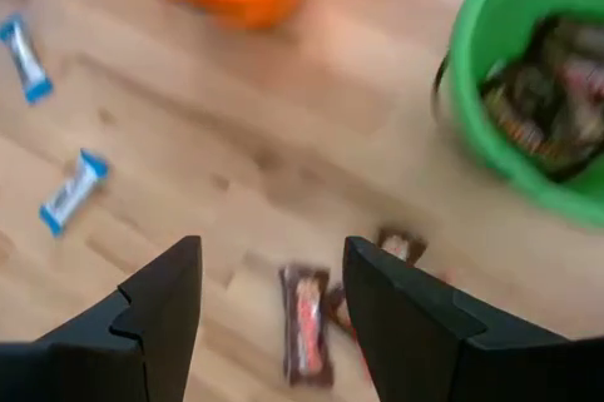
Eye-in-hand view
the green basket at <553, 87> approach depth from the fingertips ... 19 centimetres
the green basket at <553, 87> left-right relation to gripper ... Right
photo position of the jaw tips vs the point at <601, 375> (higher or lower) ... Higher
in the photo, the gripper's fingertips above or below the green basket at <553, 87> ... Below
